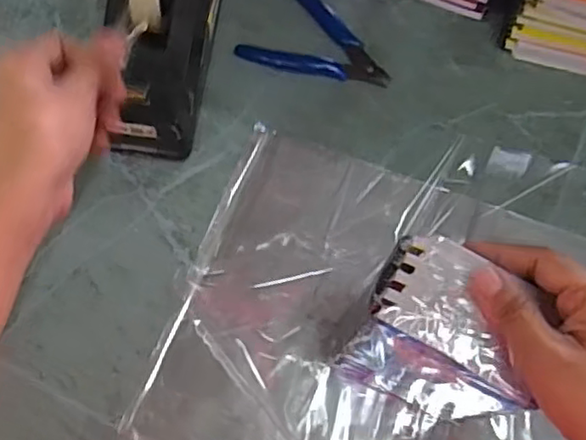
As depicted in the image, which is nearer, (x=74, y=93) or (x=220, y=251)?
(x=74, y=93)

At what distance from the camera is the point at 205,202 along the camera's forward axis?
1.592 ft

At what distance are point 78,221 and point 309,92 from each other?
0.211 m

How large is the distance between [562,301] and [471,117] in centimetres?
24.8

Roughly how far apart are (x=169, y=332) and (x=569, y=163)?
32.9 cm

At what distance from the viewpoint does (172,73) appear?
1.488 ft

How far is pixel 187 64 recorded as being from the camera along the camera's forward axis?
1.495ft

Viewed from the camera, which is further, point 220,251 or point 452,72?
point 452,72

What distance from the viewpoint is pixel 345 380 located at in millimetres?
447

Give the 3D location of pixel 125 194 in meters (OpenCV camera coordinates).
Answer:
(-0.129, -0.020, 0.478)

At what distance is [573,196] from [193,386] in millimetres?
316

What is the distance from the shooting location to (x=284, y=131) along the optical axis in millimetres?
514

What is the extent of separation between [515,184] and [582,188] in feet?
0.163

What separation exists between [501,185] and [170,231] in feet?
0.824

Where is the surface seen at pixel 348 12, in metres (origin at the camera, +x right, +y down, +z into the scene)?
(0.045, -0.176, 0.556)

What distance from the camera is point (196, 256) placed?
46.5 cm

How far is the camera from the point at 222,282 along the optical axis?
1.502 ft

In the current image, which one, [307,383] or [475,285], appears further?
[307,383]

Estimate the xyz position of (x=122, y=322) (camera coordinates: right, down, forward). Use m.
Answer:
(-0.123, 0.074, 0.448)

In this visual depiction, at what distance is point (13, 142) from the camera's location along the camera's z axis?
30.2 cm

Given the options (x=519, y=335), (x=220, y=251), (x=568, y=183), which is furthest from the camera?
(x=568, y=183)

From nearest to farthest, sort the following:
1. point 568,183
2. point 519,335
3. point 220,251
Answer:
point 519,335 → point 220,251 → point 568,183

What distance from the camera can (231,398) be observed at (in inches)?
17.16
